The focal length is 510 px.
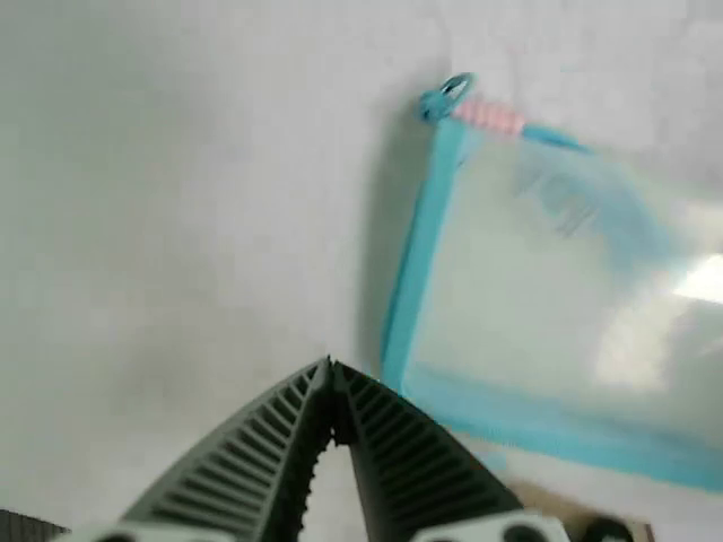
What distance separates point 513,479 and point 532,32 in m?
0.198

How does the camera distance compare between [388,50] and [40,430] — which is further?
[40,430]

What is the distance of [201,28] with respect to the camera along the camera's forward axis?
8.46 inches

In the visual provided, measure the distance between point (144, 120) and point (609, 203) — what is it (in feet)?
0.665

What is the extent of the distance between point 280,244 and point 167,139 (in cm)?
6.7

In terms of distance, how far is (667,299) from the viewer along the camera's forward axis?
0.220m

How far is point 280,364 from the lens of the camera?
24.2cm

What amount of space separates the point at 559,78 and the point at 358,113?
8.2 cm

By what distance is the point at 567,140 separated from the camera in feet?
0.690

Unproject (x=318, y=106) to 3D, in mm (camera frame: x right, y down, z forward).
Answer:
(-19, -70, 217)

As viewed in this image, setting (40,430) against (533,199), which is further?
(40,430)

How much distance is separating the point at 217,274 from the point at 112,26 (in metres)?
0.114

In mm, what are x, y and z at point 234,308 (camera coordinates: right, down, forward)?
(-60, 17, 238)

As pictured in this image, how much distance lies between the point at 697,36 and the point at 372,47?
0.419ft

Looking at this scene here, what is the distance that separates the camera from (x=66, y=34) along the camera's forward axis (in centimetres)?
22.0

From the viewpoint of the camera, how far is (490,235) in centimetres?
22.1

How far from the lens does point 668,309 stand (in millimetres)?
221

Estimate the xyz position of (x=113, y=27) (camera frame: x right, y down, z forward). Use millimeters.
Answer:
(-106, -104, 218)

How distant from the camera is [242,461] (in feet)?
0.313

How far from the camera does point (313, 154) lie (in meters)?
0.221
